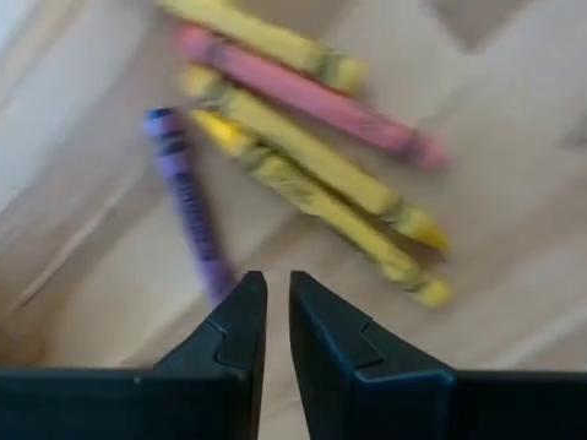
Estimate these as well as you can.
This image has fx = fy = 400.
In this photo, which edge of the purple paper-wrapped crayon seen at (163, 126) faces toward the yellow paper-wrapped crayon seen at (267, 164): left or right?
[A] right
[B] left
[A]
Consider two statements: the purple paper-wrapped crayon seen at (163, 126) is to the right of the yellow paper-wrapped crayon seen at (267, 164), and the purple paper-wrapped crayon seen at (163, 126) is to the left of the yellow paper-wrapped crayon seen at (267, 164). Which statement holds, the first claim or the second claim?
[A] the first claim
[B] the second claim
[B]
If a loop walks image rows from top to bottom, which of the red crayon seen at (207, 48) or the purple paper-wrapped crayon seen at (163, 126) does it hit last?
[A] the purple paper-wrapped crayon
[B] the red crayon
[A]
